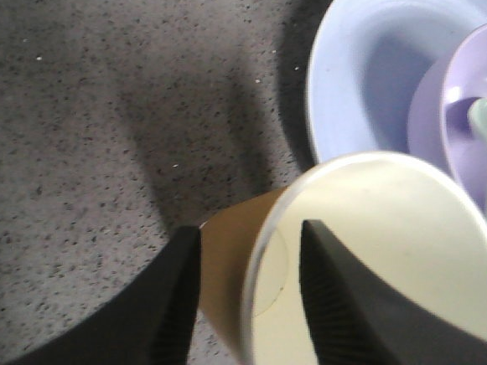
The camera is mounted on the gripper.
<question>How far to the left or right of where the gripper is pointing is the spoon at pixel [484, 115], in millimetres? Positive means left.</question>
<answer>-165</answer>
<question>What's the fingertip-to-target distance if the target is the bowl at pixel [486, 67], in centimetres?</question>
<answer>24.9</answer>
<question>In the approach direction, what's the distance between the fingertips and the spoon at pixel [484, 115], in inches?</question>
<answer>6.9</answer>
